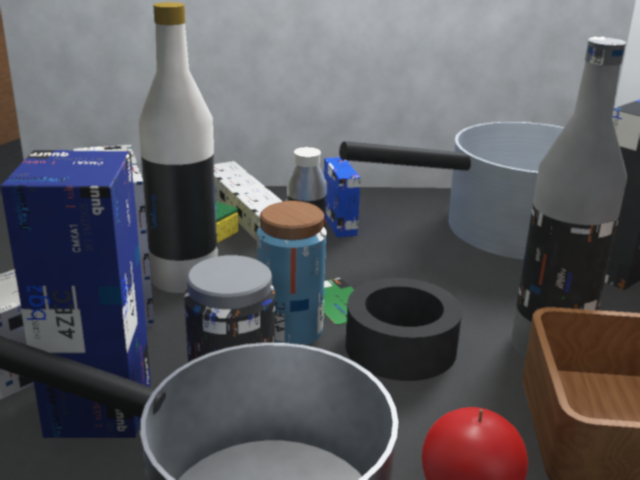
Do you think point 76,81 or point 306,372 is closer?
point 306,372

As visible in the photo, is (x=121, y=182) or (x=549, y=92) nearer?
(x=121, y=182)

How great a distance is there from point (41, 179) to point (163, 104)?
0.242 metres

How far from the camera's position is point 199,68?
1.274 m

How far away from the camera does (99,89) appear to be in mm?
1284

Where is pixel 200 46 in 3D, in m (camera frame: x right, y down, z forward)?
(-0.197, -0.320, 1.259)

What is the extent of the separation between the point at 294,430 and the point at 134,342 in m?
0.147

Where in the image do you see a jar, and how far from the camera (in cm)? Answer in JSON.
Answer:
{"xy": [294, 268], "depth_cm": 70.2}

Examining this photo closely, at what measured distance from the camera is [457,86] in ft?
4.277

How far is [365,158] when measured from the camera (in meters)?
0.873

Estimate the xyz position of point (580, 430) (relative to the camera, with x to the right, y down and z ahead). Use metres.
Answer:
(0.191, 0.139, 0.558)

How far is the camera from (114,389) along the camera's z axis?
52.5cm

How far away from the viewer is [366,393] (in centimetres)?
55.8

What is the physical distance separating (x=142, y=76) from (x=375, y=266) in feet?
1.975

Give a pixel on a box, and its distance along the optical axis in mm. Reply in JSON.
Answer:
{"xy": [79, 278], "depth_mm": 558}

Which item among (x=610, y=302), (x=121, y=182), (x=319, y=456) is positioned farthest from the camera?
(x=610, y=302)

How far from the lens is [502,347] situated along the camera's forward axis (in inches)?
29.88

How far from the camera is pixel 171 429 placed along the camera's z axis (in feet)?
1.824

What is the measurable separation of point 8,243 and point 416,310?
1.677 feet
